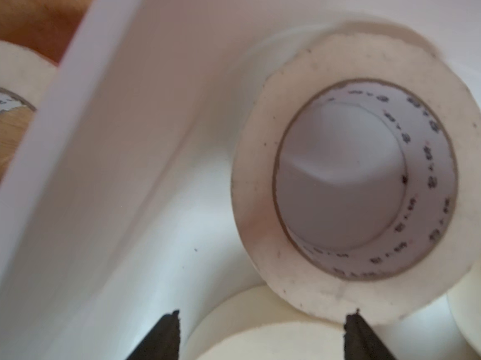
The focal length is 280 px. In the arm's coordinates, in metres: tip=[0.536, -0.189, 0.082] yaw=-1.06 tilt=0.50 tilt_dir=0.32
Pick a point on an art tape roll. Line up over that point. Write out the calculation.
Art tape roll: pixel (362, 219)
Spot straight below the gripper: (247, 271)
Gap right in the image ~ 0.064 m
Gap up in the image ~ 0.026 m
Image right, in the arm's axes = (cos(yaw), sin(yaw)) = (cos(-1.06), sin(-1.06)) = (0.489, -0.872)
Image up, in the arm's axes = (-sin(yaw), cos(yaw)) = (0.872, 0.489)
Move = gap right * image right + gap up * image up = 0.064 * (0.489, -0.872) + 0.026 * (0.872, 0.489) = (0.054, -0.043) m
New position = tip + move = (0.536, -0.189) + (0.054, -0.043) = (0.590, -0.232) m
Distance to move = sqrt(0.054**2 + (-0.043)**2) = 0.069 m
Lined up before the move (within 0.02 m)? 0.069 >= 0.02, so no
